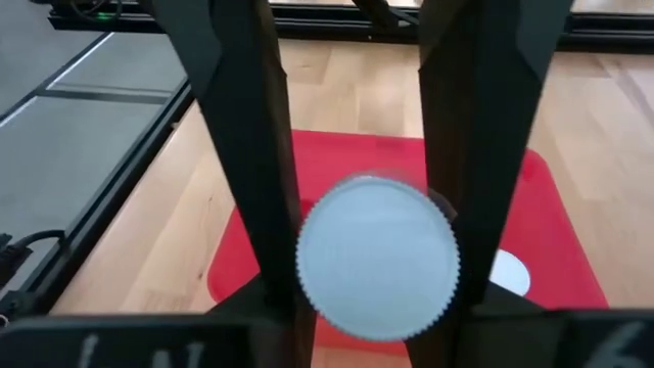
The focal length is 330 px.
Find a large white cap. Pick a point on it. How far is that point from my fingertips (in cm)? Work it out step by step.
Where the fingertips would meet: pixel (357, 238), depth ≈ 10.9 cm
Large white cap: pixel (378, 250), depth ≈ 5.3 cm
Forward = object depth - fingertip depth = 5.3 - 10.9 = -5.6 cm
Right of the fingertips ≈ -0.2 cm
Down from the fingertips ≈ -0.7 cm
Distance = √(forward² + right² + down²) = √((-5.6)² + (-0.2)² + (-0.7)²) = 5.6 cm
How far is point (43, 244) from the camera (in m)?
0.248
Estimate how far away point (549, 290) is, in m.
0.159
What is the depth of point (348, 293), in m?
0.053
